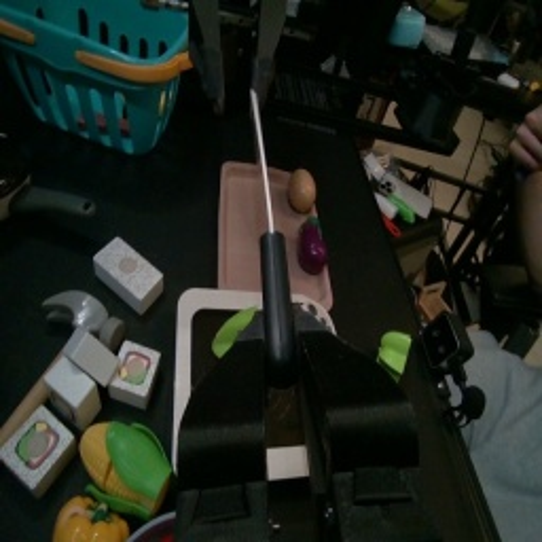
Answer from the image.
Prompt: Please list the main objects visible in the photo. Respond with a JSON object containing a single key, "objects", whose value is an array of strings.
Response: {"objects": ["teal basket with orange handles", "pink tray", "brown egg", "purple eggplant", "utensil with a black handle", "white-rimmed board or tray", "hammer", "white blocks", "corn with green husk", "orange-yellow pepper"]}

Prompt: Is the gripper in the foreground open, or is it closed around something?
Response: Closed around a black handle

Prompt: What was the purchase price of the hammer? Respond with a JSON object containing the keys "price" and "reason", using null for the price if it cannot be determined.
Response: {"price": null, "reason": "The price of the hammer cannot be determined from the photo."}

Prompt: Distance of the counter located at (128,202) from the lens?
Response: approximately 418 mm

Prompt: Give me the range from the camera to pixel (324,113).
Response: approximately 642 mm

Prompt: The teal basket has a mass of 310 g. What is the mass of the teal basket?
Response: The teal basket has a mass of 310 g.

